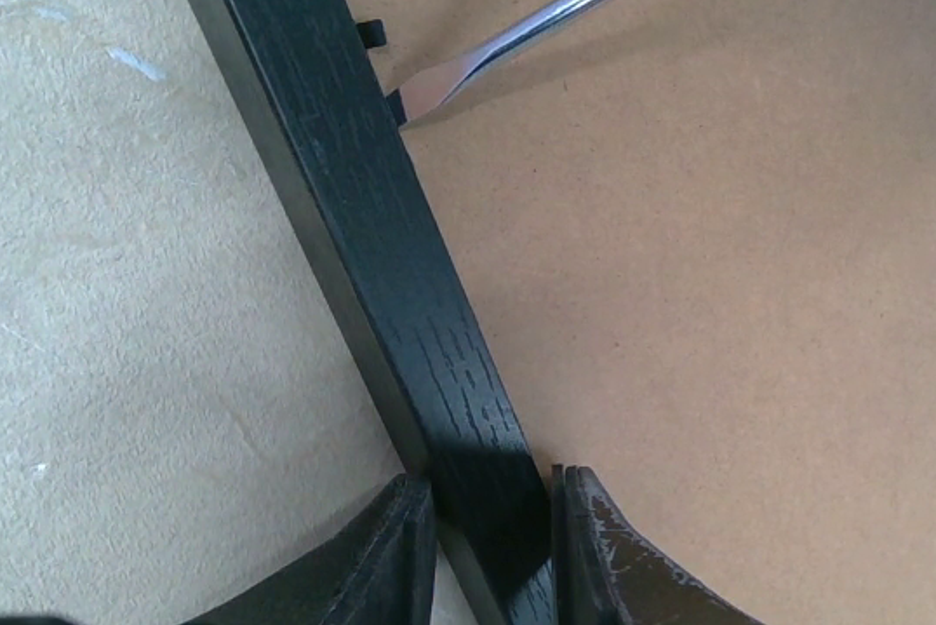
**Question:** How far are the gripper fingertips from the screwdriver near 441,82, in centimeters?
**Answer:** Around 7.7 centimeters, I'd say.

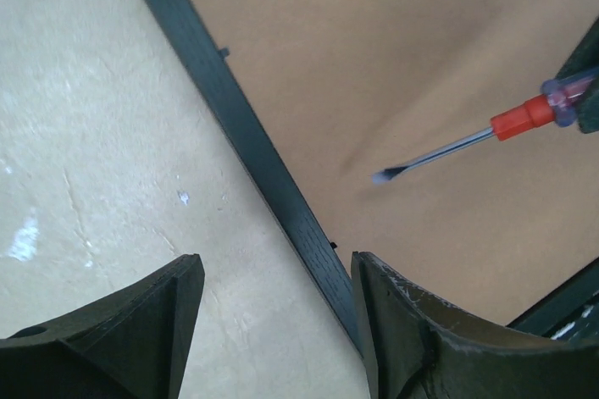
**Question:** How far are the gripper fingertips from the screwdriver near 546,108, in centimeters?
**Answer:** Around 12.4 centimeters, I'd say.

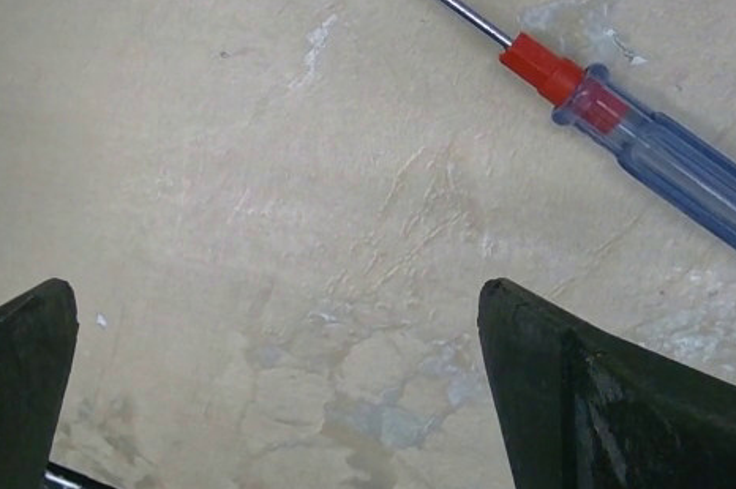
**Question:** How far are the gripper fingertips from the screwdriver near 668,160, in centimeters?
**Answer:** Around 12.1 centimeters, I'd say.

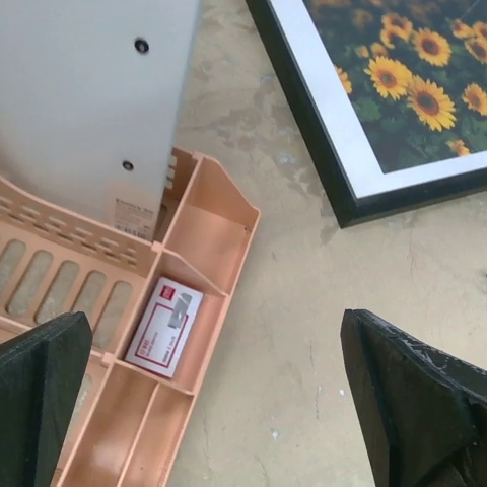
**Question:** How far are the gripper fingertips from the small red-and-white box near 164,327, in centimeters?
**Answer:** Around 19.1 centimeters, I'd say.

